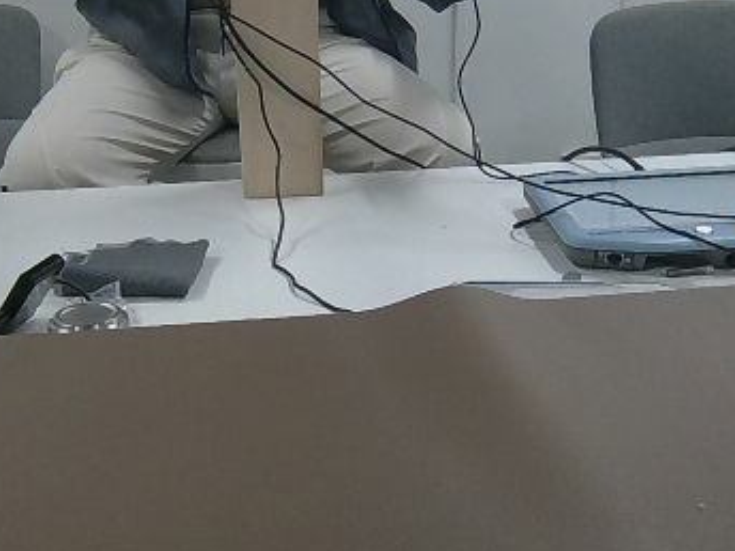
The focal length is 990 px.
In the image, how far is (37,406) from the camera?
46.0 centimetres

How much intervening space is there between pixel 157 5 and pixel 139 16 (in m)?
0.03

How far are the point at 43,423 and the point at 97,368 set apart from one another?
0.06 meters

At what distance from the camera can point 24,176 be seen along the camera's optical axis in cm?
122.8

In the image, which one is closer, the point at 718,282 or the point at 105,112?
the point at 718,282

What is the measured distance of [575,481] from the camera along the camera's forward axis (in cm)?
39.8

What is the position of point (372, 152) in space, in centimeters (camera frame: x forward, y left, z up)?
(135.0, -0.7, 16.6)

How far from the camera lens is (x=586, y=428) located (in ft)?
1.44

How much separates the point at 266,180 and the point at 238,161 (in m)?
0.37

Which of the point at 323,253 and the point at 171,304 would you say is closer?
the point at 171,304

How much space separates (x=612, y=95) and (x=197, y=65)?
77.0 centimetres

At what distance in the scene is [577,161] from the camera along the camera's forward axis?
1258 millimetres

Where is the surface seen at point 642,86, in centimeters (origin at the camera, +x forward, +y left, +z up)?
(179.8, -49.1, 33.9)

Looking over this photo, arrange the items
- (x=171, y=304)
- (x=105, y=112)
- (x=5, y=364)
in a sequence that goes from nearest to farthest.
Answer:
(x=5, y=364)
(x=171, y=304)
(x=105, y=112)

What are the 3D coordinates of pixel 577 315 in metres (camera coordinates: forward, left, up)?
(0.554, -0.117, -0.022)

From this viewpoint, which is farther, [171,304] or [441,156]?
[441,156]

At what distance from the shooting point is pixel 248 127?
1106 mm

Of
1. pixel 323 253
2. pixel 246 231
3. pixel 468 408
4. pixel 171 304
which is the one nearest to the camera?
pixel 468 408

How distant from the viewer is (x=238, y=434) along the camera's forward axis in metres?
0.43

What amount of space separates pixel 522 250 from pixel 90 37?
0.82 metres

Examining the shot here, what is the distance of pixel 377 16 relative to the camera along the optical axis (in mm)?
1516

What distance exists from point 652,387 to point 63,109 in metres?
1.02

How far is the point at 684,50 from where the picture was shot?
178.9cm
